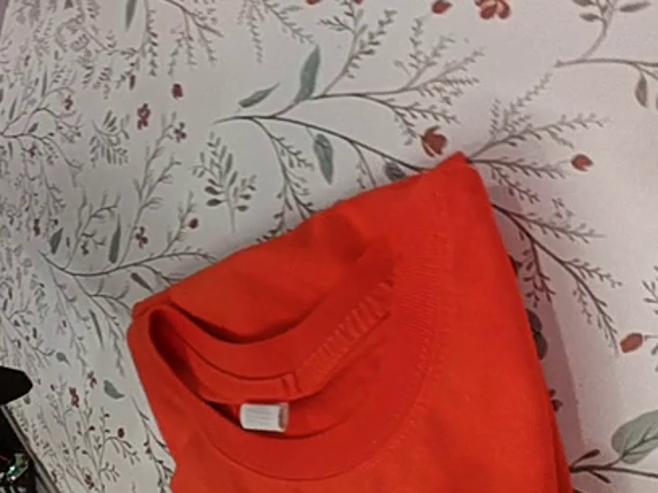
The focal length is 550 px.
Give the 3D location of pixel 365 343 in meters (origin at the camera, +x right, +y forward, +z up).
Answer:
(0.013, 0.199, -0.035)

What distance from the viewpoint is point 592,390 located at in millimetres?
169

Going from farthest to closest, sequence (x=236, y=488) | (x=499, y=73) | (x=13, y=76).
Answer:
(x=13, y=76) > (x=236, y=488) > (x=499, y=73)

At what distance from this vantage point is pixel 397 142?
0.218 m

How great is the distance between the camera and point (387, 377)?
0.623 feet

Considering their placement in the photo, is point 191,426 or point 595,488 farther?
point 191,426

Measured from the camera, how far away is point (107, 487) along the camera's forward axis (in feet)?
1.288

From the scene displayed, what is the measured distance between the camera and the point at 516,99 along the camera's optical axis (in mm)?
185

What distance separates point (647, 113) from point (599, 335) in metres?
0.074

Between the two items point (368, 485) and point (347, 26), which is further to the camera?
point (347, 26)

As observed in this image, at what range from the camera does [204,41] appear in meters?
0.295

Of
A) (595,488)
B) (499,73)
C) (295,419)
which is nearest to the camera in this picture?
(595,488)

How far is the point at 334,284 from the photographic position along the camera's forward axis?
211mm

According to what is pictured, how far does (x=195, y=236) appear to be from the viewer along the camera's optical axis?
303 millimetres

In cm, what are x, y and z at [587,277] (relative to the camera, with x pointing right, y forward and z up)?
(8.7, 17.1, -0.9)

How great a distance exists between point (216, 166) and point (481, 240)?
0.168 meters

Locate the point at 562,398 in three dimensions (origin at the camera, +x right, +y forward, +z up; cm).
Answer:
(8.2, 17.6, -5.1)

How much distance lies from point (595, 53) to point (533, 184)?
0.168ft

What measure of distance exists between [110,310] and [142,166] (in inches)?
4.30

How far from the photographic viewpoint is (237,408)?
243 mm

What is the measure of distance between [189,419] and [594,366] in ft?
0.650

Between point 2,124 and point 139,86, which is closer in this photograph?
point 139,86

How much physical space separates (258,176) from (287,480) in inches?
5.71
